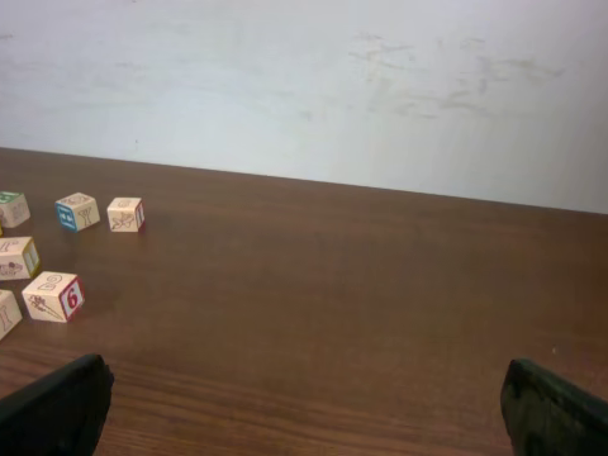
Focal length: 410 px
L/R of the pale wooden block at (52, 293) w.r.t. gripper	Left.
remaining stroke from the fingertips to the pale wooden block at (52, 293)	7.9 inches.
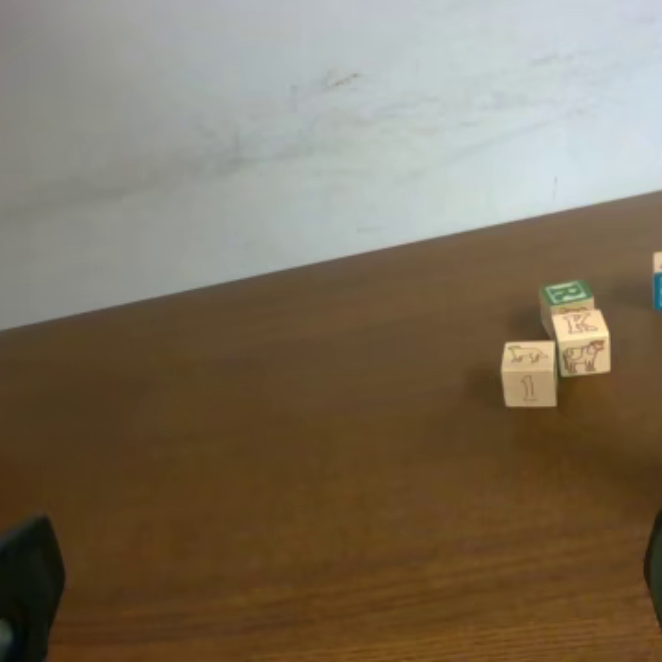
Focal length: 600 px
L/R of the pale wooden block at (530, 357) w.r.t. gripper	Right.
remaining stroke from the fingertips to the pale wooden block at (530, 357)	9.6 inches.
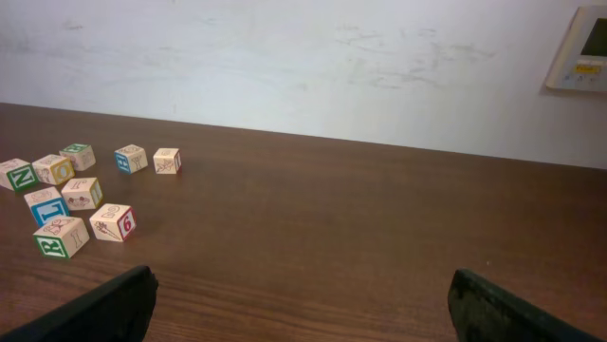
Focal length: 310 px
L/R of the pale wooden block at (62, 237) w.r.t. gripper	Left.
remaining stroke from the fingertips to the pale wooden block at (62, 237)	6.8 inches.
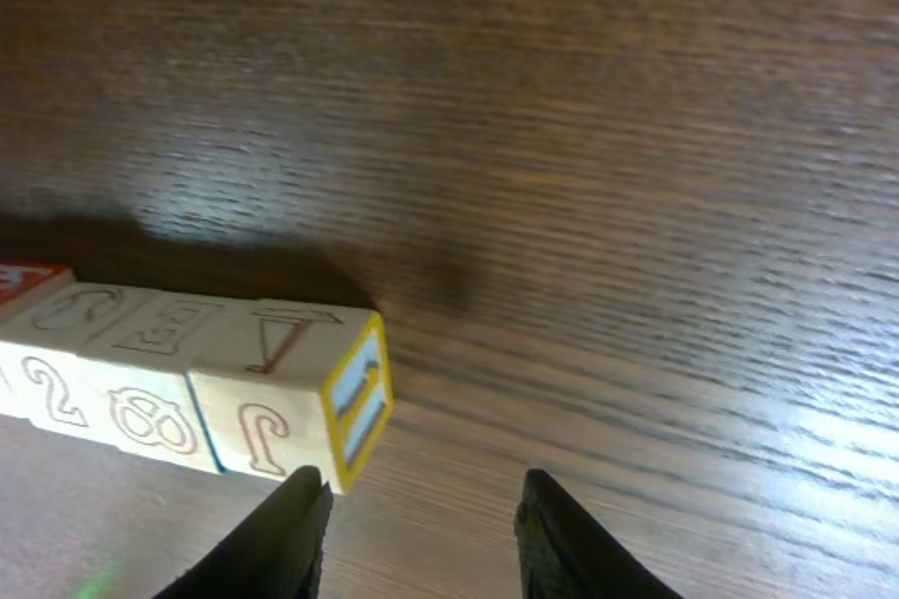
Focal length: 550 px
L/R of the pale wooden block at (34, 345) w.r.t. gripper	Left.
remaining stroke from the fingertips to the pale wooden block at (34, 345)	1.4 inches.
